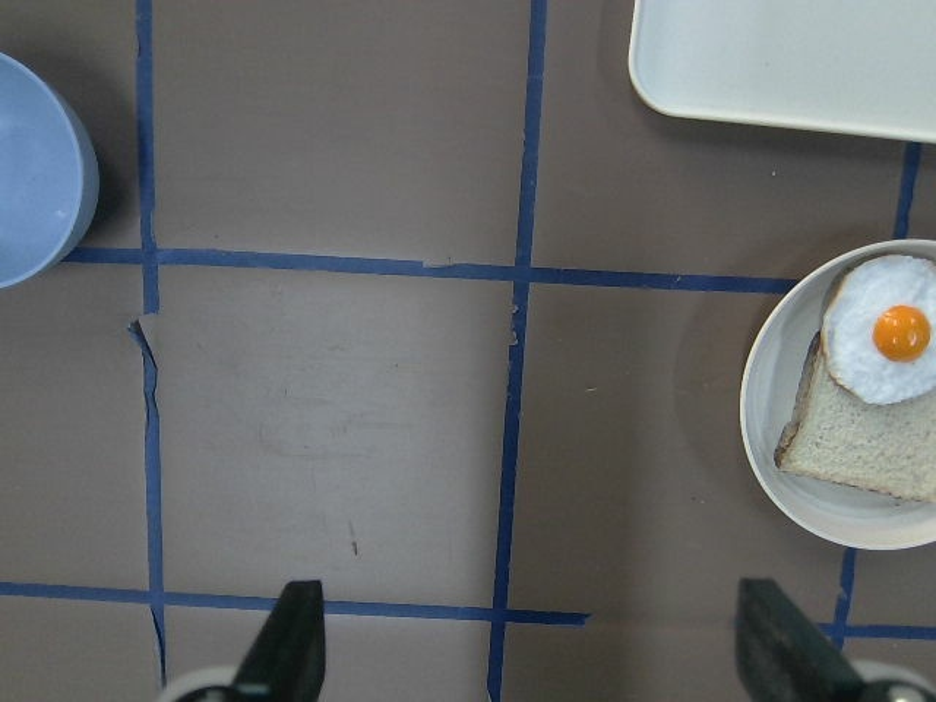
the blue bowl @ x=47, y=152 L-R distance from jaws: left: 276 mm
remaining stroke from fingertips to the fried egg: 258 mm
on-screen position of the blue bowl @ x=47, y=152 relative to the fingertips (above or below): above
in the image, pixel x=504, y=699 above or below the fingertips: below
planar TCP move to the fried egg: right: 232 mm, then up: 50 mm
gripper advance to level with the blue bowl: 272 mm
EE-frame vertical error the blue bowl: up: 151 mm
